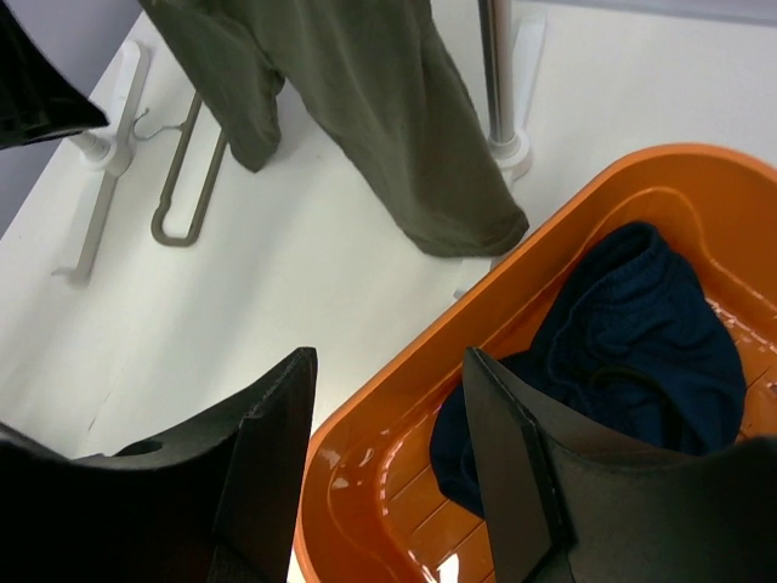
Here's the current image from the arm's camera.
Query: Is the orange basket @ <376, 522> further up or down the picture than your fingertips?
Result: down
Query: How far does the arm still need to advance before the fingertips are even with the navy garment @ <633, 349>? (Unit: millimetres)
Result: 112 millimetres
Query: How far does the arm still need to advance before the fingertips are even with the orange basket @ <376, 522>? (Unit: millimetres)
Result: 32 millimetres
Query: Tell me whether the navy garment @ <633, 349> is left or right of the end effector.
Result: right
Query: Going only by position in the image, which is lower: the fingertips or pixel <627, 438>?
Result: pixel <627, 438>
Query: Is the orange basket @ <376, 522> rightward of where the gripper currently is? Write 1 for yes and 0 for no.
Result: 0
